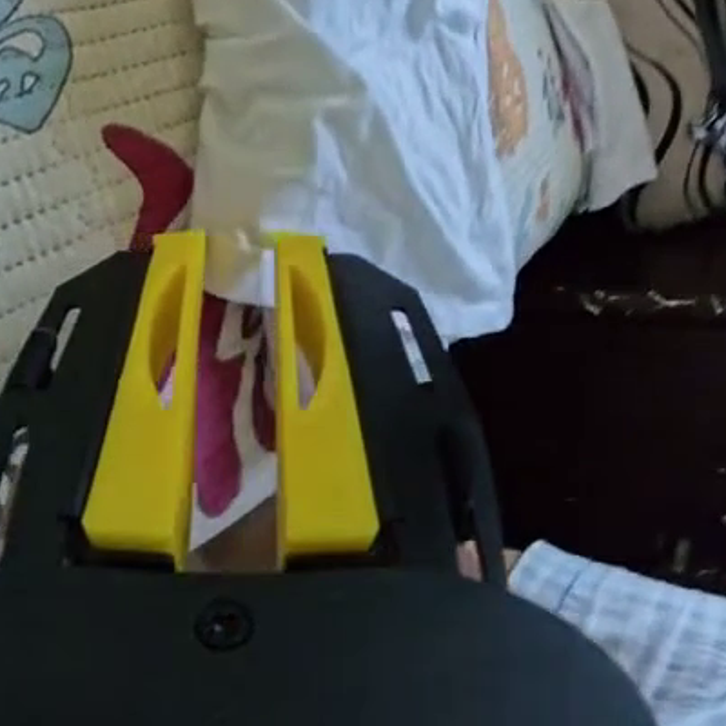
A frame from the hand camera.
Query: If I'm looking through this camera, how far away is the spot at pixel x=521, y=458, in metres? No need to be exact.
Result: I'd say 0.80 m.
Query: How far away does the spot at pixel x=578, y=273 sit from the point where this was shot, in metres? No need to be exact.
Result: It's roughly 0.71 m from the lens.
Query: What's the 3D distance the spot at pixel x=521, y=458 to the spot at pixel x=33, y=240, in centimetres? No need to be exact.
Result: Around 78 cm.
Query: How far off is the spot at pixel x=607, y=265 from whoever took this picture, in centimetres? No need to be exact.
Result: Roughly 71 cm from the viewpoint.
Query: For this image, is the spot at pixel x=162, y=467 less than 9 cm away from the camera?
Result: Yes
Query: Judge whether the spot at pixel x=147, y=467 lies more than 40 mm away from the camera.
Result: Yes
